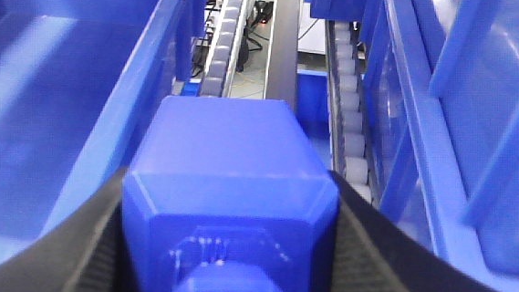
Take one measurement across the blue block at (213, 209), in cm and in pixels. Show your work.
Physical span ≈ 4.5 cm
Edges: (122, 209), (337, 209)
Apparent span = 337 - 122 = 215 px
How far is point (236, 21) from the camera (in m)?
0.697
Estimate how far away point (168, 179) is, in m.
0.092
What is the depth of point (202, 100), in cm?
15.1
